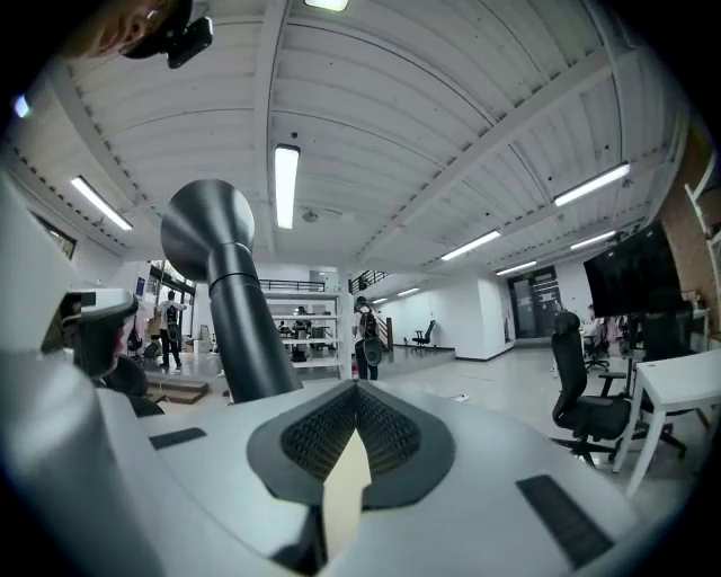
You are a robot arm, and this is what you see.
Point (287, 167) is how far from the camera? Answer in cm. 122.4cm
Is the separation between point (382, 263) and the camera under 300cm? no
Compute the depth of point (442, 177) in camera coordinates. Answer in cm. 169.5cm
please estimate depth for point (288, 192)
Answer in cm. 152.0cm
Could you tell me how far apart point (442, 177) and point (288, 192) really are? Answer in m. 1.777m
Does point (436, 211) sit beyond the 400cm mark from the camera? no
